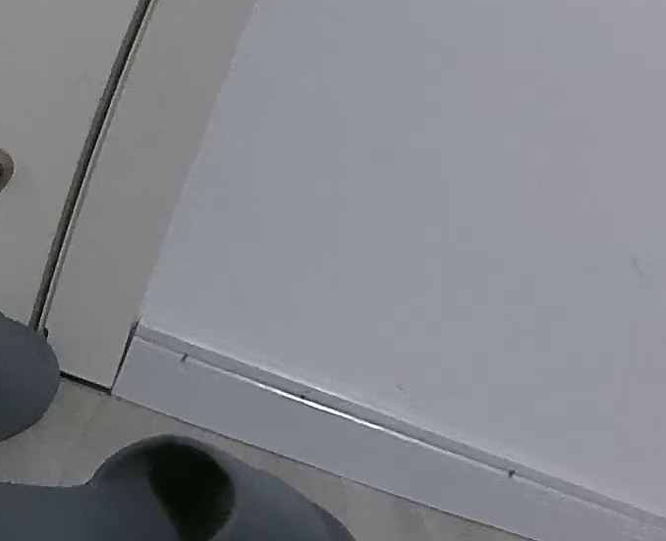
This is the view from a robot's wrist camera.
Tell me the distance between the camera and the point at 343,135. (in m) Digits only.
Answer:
0.519
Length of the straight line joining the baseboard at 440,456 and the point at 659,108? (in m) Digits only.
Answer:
0.331
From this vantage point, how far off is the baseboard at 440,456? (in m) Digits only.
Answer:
0.565
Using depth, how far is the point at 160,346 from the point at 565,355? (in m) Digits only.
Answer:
0.318
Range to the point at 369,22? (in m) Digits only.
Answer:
0.503
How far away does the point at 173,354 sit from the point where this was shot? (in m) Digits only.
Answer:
0.529
